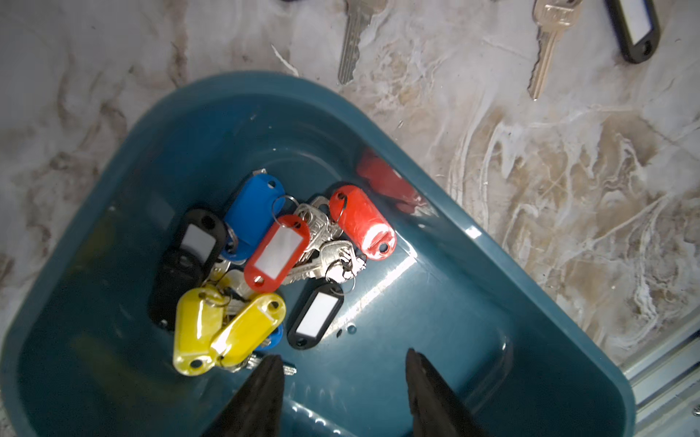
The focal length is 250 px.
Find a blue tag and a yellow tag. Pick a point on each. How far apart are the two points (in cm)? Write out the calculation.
Blue tag: at (249, 219), depth ≈ 12.9 cm
Yellow tag: at (259, 319), depth ≈ 14.0 cm
Gap in the image plane ≈ 5.3 cm
Depth gap = 14.0 − 12.9 = 1.1 cm
Straight-line distance = √(gap in the image plane² + depth gap²) = √(5.3² + 1.1²) = 5.4 cm
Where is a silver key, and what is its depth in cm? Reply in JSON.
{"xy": [555, 14], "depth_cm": 13.2}
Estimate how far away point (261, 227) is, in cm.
13.2
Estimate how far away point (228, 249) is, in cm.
13.3
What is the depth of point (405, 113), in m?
0.14
